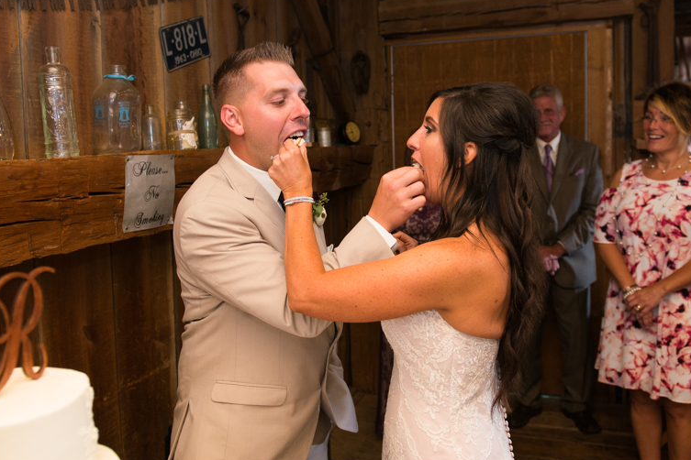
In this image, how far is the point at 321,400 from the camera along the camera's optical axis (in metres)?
1.67

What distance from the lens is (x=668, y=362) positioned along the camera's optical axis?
8.33 feet

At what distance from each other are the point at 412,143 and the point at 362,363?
111 inches

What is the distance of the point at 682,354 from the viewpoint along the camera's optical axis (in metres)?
2.52

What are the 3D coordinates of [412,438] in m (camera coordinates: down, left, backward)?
(0.48, -0.15, -1.49)

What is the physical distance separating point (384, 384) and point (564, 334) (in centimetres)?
113

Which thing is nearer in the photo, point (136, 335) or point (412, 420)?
point (412, 420)

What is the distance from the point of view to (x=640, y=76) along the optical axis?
366 centimetres

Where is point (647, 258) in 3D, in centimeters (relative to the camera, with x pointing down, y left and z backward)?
(12, -123, -264)

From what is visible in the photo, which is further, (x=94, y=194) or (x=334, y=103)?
(x=334, y=103)

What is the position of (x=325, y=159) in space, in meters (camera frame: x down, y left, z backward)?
(-0.33, 0.09, -3.02)

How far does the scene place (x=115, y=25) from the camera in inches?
74.6

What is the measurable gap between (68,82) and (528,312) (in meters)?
1.27

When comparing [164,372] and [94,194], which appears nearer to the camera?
[94,194]

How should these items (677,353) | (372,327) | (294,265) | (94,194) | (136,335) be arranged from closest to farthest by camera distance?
1. (294,265)
2. (94,194)
3. (136,335)
4. (677,353)
5. (372,327)

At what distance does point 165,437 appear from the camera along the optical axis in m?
2.20

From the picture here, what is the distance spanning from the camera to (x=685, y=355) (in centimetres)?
252

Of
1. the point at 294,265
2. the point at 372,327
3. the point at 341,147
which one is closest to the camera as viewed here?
the point at 294,265

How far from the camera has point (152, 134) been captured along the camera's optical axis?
2.04 m

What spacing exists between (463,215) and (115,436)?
4.13 ft

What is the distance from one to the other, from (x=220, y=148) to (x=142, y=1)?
524mm

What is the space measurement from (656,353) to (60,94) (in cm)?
234

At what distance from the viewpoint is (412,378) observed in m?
1.52
